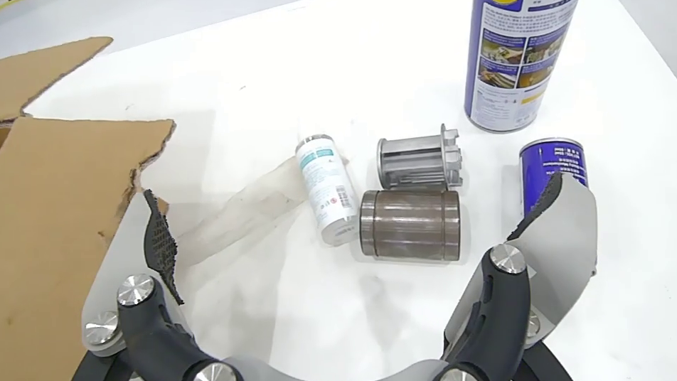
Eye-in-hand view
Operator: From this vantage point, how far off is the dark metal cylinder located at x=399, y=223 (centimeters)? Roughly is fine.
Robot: 25 centimeters.
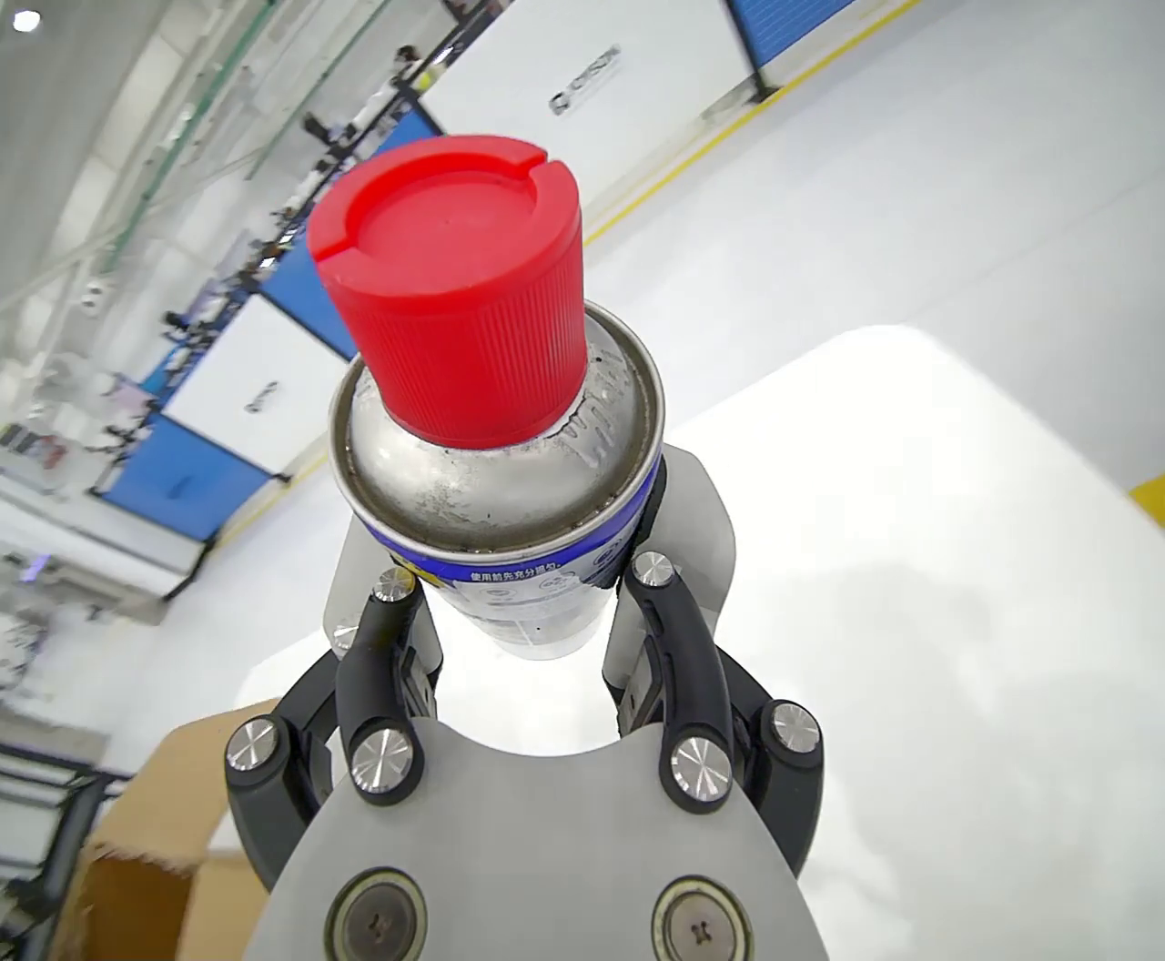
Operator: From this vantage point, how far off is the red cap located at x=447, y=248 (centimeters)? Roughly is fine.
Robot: 5 centimeters.
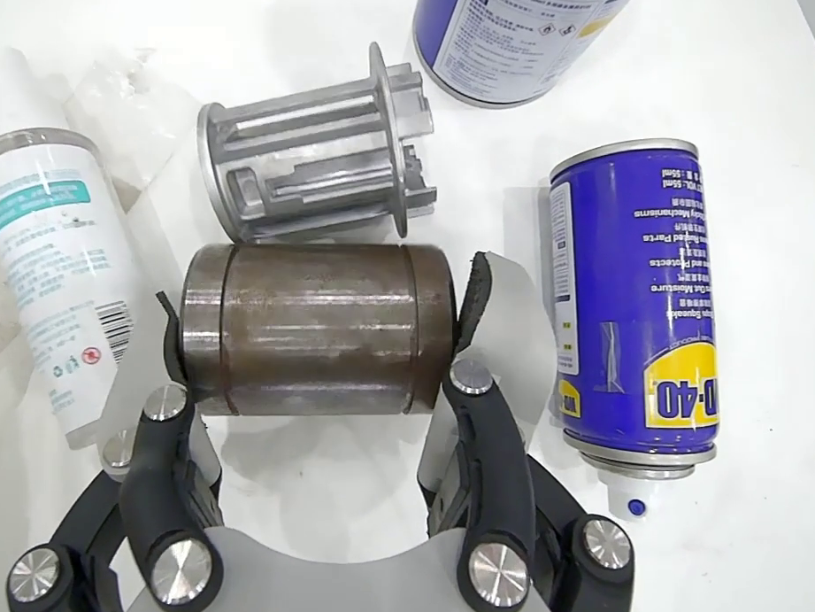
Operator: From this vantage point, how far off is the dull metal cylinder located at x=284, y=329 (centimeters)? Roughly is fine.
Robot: 10 centimeters.
